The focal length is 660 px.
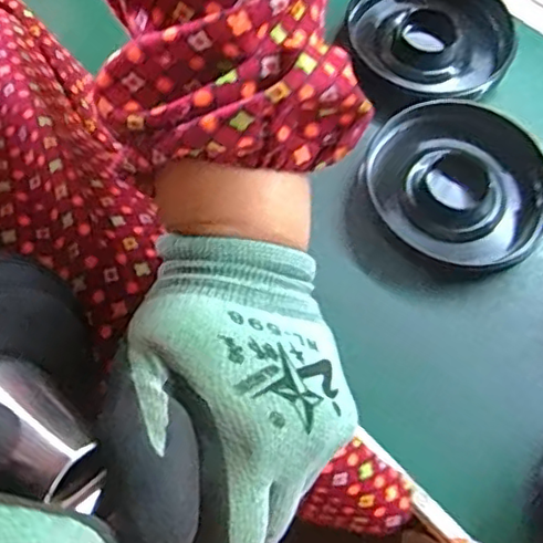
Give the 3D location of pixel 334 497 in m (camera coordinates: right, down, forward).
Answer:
(0.030, 0.112, 0.353)

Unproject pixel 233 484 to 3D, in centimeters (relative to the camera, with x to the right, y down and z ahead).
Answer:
(-1.2, 6.5, 21.3)

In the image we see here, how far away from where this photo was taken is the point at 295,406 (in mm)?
222

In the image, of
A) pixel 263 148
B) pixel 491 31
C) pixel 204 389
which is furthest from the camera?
pixel 491 31

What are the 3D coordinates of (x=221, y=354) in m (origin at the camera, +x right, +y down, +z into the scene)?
(-0.017, 0.027, 0.222)

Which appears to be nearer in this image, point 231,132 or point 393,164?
point 231,132

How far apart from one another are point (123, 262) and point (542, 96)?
376mm

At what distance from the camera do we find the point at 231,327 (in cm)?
23.1

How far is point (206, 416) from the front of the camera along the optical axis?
8.52 inches

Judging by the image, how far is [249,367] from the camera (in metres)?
0.224

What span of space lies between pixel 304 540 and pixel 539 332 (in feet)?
0.981

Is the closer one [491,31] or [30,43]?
[30,43]

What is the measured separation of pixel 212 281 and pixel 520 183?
0.305 m

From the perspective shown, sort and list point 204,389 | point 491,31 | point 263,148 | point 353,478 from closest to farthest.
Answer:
point 204,389, point 263,148, point 353,478, point 491,31

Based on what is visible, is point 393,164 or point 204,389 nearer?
point 204,389

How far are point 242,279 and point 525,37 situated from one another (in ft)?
1.315

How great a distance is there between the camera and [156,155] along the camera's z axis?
232 millimetres

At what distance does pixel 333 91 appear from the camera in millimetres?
230

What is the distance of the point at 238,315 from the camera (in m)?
0.236

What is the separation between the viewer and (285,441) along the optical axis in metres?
0.218

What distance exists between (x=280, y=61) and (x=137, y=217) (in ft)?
0.429

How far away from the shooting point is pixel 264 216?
25.4 cm

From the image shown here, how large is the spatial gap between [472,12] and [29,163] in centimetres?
36.5
